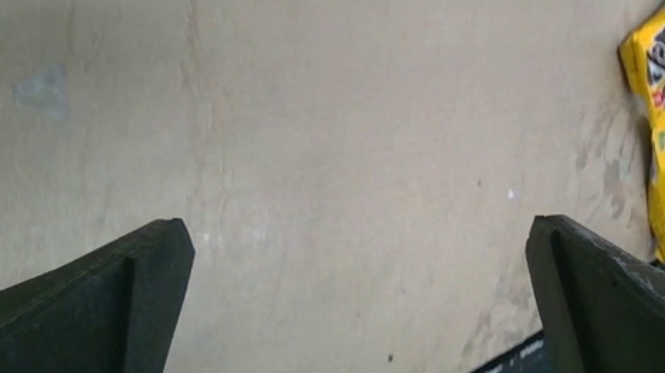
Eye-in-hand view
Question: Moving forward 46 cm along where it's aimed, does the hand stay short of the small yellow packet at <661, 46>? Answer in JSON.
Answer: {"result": false}

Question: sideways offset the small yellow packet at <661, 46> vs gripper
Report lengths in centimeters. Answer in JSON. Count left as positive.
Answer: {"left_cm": -20.1}

